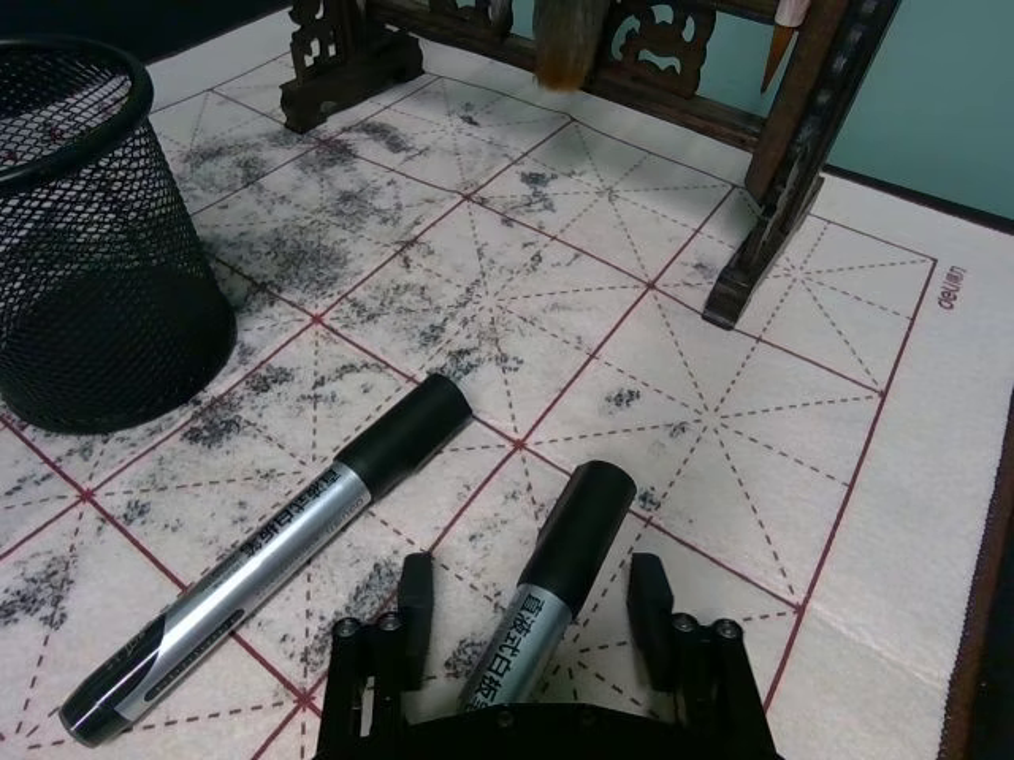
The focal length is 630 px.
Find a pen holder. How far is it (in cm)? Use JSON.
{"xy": [87, 271], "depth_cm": 17.6}
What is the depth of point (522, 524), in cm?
19.8
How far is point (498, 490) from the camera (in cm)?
20.6
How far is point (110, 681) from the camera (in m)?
0.153
